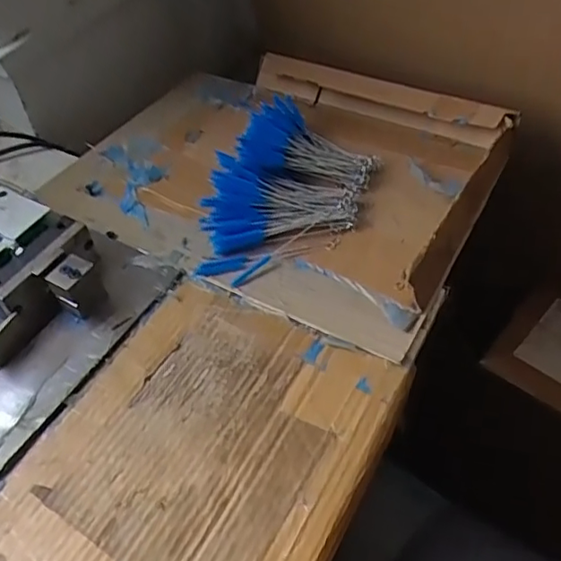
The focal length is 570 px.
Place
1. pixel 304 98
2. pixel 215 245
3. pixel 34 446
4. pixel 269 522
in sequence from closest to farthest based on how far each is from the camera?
pixel 269 522 → pixel 34 446 → pixel 215 245 → pixel 304 98

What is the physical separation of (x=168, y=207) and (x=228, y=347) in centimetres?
18.2

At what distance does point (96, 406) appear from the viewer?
0.42 m

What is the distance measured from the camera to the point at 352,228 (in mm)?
526

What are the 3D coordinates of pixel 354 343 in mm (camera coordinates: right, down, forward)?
(59, 50, 450)

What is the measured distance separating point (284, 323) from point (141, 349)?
0.12 meters

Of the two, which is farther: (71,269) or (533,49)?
(533,49)

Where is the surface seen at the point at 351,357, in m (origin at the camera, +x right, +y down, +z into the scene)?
(0.056, 0.060, 0.443)

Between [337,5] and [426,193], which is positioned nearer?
[426,193]

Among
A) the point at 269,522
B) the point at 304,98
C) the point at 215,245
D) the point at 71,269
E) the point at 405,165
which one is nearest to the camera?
the point at 269,522

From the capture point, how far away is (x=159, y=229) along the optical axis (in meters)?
0.54

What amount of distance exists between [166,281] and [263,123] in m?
0.19

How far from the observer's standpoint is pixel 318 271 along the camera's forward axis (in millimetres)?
499

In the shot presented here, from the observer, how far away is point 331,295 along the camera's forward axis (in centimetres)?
48.3

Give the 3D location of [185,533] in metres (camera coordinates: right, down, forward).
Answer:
(-0.060, 0.160, 0.360)

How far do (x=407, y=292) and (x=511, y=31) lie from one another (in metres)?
0.24

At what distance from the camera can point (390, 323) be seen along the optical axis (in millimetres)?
457

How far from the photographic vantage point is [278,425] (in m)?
0.41

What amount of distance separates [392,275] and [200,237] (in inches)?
6.97

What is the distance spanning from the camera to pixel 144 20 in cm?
64.3

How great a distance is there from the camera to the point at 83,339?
45.8cm

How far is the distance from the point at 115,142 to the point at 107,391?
0.32 meters
